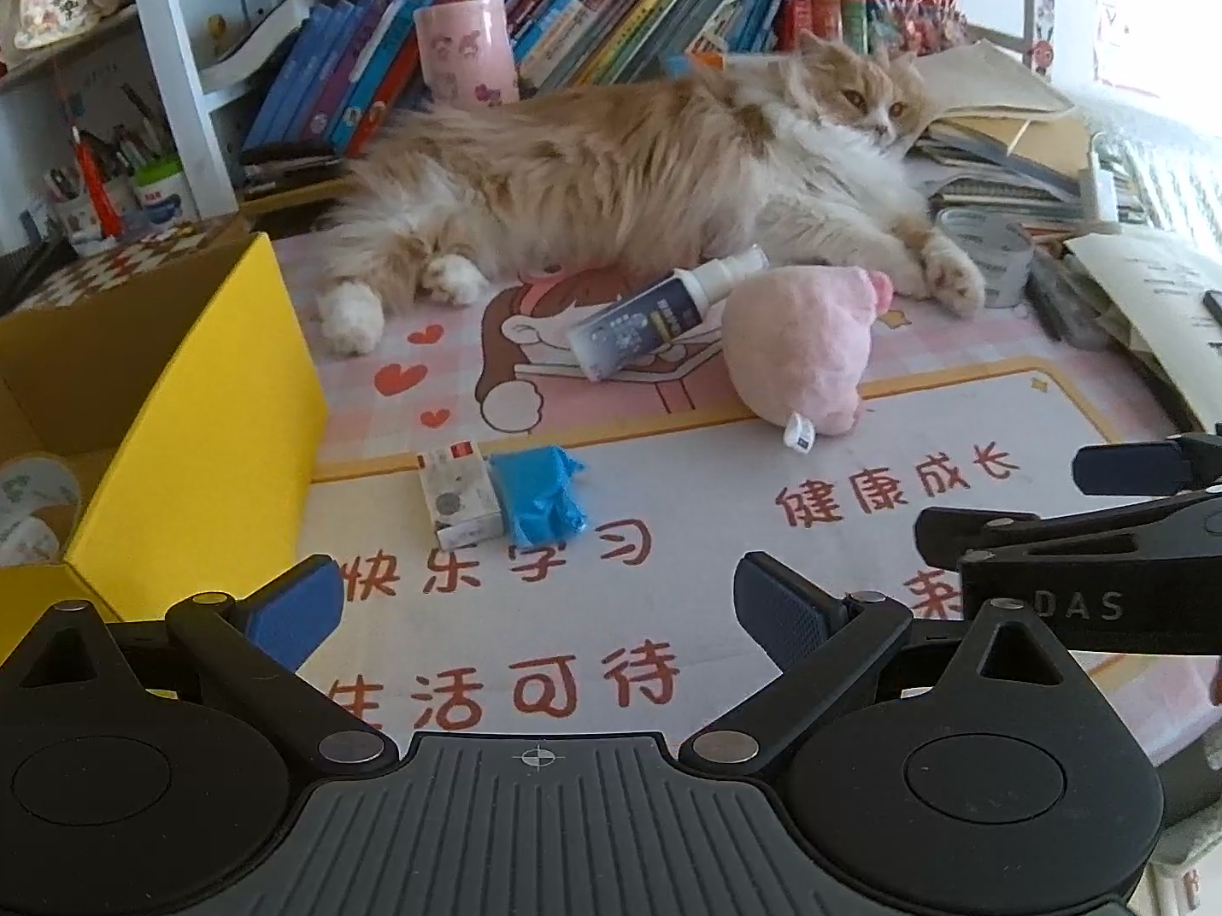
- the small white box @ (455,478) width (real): 0.03 metres.
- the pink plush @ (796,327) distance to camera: 0.26 metres.
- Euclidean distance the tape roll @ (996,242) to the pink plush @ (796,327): 0.26 metres.
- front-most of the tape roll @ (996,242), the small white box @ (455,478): The small white box.
